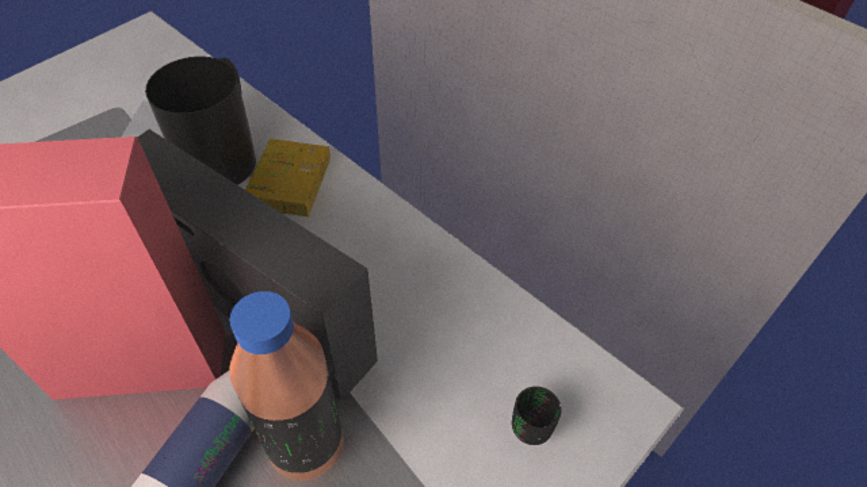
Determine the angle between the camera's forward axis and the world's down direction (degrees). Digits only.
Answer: 38
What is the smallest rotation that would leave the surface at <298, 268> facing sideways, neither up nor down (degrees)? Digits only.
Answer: 90
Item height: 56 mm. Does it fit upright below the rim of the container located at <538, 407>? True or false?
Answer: false
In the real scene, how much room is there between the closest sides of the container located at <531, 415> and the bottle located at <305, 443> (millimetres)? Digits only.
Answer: 119
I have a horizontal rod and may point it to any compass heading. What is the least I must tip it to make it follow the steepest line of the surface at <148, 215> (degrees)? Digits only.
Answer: 90
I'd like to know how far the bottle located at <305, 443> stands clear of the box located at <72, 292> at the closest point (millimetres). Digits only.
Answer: 54
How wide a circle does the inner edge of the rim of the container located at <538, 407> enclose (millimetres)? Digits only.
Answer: 28
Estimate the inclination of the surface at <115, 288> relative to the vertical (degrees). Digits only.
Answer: 0
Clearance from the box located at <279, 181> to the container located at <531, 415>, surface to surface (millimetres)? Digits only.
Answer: 249
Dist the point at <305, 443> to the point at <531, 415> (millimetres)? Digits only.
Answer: 166
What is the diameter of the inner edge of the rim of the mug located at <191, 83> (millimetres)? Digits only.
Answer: 73
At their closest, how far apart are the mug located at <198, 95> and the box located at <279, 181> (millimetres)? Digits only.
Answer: 9
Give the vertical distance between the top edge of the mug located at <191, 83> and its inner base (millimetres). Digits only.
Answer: 91
